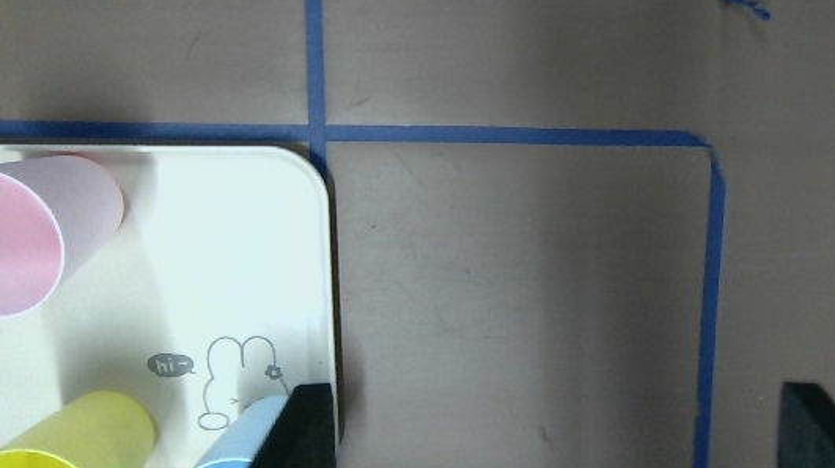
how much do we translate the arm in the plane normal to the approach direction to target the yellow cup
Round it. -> left by 23 cm and down by 13 cm
